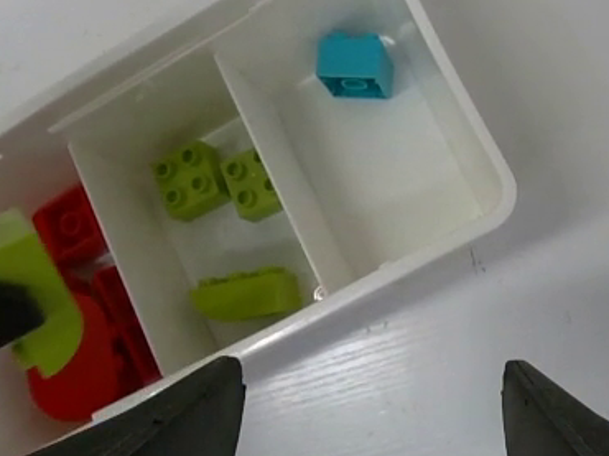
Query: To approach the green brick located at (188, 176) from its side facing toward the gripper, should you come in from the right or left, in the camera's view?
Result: Right.
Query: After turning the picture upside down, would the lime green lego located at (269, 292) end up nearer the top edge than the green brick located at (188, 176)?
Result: Yes.
